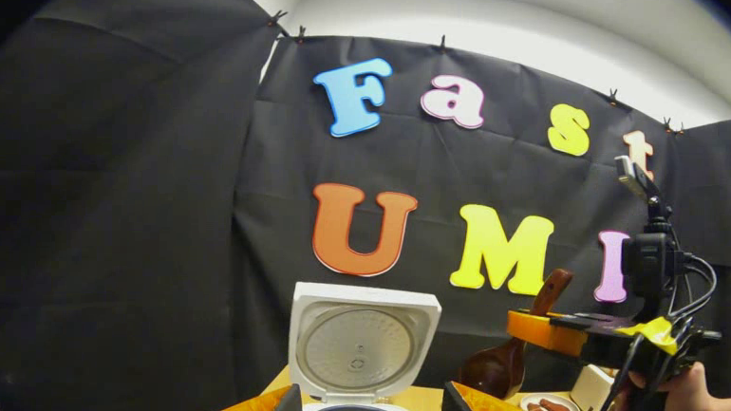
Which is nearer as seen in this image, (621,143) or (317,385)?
(317,385)

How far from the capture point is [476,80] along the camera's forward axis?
1.004 meters

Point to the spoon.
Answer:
(503, 358)

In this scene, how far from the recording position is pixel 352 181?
38.33 inches

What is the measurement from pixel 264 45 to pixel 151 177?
690 millimetres

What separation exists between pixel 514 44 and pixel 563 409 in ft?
5.147

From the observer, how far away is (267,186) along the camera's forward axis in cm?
94.4

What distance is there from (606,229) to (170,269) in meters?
1.414

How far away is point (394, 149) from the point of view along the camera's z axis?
0.989 m

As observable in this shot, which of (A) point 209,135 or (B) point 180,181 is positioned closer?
(B) point 180,181

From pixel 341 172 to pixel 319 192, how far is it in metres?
0.102

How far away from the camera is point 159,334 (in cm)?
59.4

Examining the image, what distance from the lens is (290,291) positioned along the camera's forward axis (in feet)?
2.934

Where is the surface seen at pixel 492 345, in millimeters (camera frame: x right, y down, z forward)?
(425, 519, 843)

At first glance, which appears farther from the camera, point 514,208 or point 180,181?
point 514,208

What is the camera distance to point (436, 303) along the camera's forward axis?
17.78 inches

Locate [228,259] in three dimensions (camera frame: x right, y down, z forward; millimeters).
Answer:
(-430, 175, 864)

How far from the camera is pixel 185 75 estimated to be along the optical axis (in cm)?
66.0
